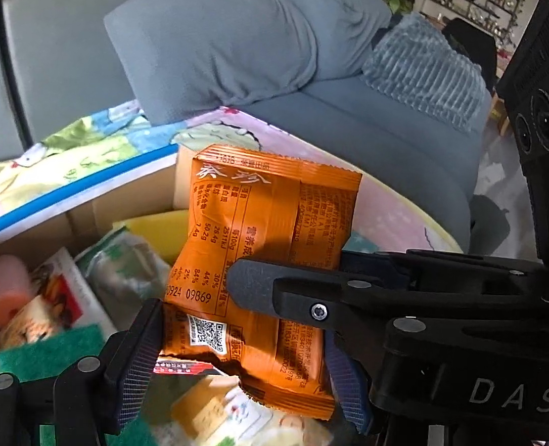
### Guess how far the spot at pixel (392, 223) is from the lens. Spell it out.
nineteen inches

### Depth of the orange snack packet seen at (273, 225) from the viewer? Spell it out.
five inches

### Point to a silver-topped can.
not in this picture

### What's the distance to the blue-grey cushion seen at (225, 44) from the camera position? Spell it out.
twenty-two inches

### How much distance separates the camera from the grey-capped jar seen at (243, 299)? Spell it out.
grey-capped jar not found

